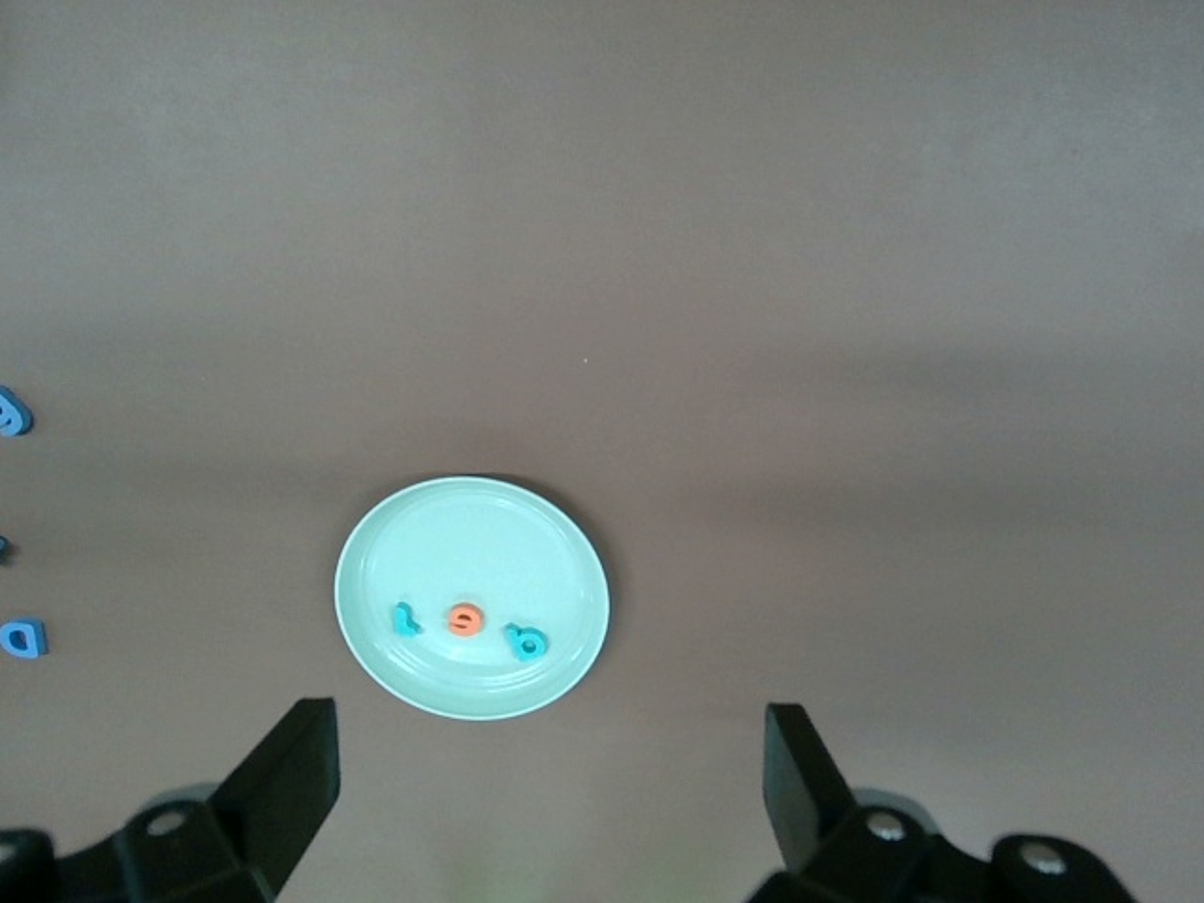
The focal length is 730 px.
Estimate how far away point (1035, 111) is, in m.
0.438
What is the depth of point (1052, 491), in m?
0.512
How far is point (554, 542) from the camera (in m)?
0.530
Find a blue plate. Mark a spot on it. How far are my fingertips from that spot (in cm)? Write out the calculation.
Where the fingertips would meet: at (558, 719), depth ~ 16.4 cm
Blue plate: at (454, 540), depth ~ 53.2 cm
Ahead = object depth - fingertip depth = 53.2 - 16.4 = 36.8 cm
Right of the fingertips ~ -10.0 cm
Down from the fingertips ~ 0.3 cm
Straight-line distance = sqrt(ahead**2 + right**2 + down**2) = sqrt(36.8**2 + (-10.0)**2 + 0.3**2) = 38.1 cm
